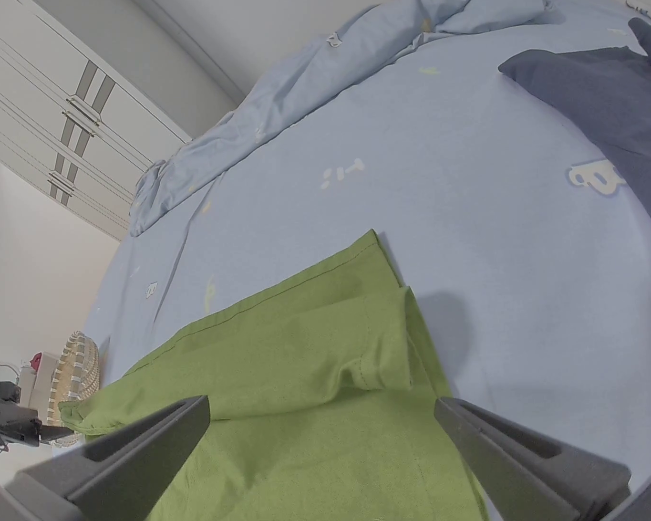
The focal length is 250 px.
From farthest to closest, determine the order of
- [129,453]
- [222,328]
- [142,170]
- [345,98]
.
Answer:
[142,170]
[345,98]
[222,328]
[129,453]

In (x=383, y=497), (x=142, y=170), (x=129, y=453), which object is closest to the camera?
(x=129, y=453)

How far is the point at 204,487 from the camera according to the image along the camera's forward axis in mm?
124

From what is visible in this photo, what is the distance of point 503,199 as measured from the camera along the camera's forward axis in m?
0.15

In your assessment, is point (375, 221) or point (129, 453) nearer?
point (129, 453)

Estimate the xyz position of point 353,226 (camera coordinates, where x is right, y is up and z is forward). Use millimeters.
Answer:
(23, 29, 208)

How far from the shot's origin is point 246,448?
13.2 centimetres

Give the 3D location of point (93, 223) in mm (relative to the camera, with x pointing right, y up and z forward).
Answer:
(-2044, 372, 1664)

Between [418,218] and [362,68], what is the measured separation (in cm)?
37.1

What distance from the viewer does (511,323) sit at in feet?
0.36

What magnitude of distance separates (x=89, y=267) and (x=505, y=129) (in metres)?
4.11

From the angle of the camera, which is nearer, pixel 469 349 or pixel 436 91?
pixel 469 349

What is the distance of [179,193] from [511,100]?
71.7 centimetres

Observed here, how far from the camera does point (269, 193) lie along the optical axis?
12.77 inches

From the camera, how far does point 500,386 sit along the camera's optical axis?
0.10m

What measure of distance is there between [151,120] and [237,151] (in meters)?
0.90

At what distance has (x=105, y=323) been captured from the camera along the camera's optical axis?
52.4 centimetres

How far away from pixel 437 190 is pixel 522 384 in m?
0.14

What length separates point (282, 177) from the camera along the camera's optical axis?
0.33 meters

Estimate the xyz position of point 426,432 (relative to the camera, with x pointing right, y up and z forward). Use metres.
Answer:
(0.051, -0.084, 0.101)

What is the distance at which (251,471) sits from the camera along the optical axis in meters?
0.12

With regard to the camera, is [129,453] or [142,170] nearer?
[129,453]

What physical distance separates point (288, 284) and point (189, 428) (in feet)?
0.48
